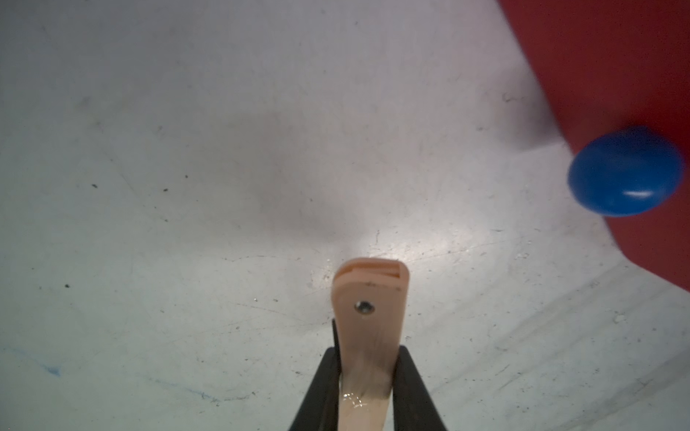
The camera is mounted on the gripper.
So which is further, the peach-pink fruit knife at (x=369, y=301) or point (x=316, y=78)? point (x=316, y=78)
